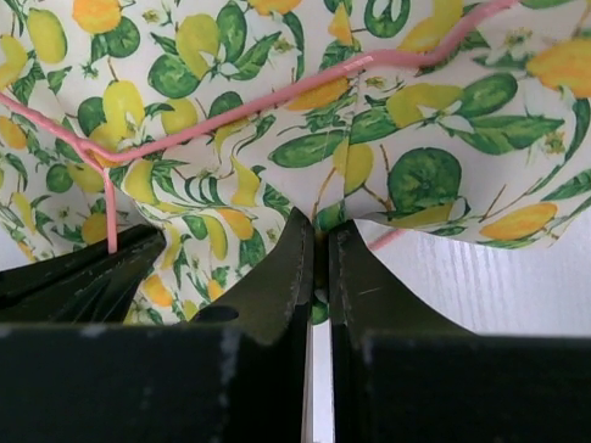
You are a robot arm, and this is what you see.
Tell me how far into the scene point (436, 78) sits, measured from the camera. (in centimeters) Answer in JSON.
Answer:
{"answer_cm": 14.7}
how far away is point (424, 223) from the camera in this shot
(in centimeters) Answer in JSON.
Answer:
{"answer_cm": 15.6}
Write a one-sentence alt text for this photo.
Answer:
A black gripper pinches a white fabric printed with lemons and green leaves and edged with pink trim.
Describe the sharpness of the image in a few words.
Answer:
Slightly soft, with blurry gripper parts
Could you check which is nearer to the camera, point (358, 13) or point (222, 119)? Answer in JSON.
Answer:
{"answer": "point (358, 13)"}
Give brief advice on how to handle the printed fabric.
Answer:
Grip gently and avoid tearing it
i need the depth for the point @ (233, 29)
(in centimeters) Answer in JSON.
Answer:
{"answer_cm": 16.2}
